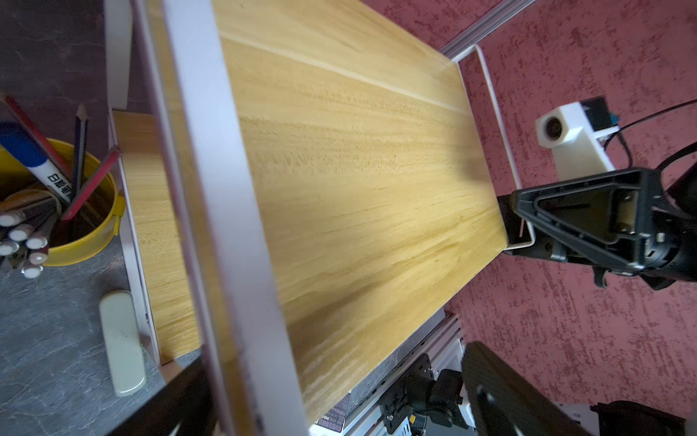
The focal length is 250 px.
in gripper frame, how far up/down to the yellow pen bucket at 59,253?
3.6 cm down.
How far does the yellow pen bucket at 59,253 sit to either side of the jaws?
25.2 cm left.
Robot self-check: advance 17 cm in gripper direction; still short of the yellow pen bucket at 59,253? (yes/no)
No.
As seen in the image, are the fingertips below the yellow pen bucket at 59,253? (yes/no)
Yes.
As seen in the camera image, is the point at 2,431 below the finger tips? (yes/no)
Yes.
